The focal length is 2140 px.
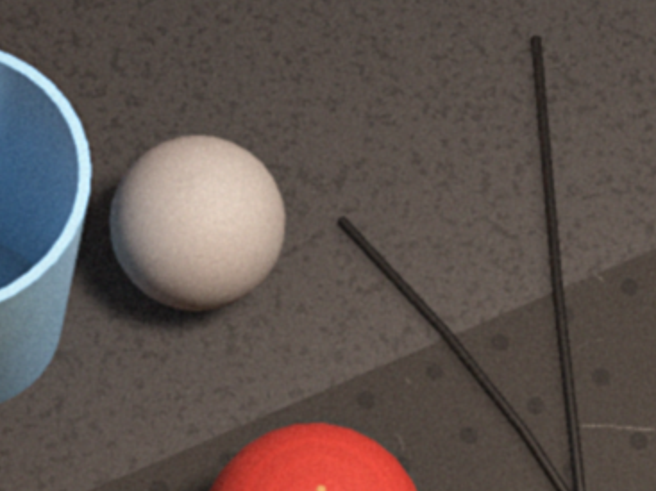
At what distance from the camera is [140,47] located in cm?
75.4

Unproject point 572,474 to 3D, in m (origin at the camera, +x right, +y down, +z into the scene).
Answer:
(0.078, 0.073, 0.690)

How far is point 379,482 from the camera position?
62.5cm

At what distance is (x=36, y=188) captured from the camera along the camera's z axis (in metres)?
0.671

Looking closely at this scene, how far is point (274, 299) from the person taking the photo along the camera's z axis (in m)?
0.714

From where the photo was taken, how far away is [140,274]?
0.678 m

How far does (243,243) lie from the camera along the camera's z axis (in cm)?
67.0

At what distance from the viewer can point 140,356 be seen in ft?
2.302

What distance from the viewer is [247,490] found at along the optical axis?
623 mm
